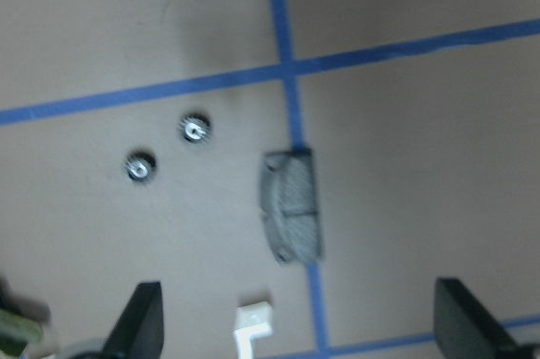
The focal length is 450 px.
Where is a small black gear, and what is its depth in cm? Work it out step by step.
Location: (195, 128)
Endpoints: (180, 129), (210, 129)
Span in pixels = 210 - 180 = 30 px
True span ≈ 2.1 cm
Distance from the camera = focal length × true span / span in pixels = 450 × 2.1 / 30 = 31.5 cm
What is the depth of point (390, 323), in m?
0.358
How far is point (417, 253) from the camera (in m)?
0.339
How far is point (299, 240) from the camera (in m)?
0.322
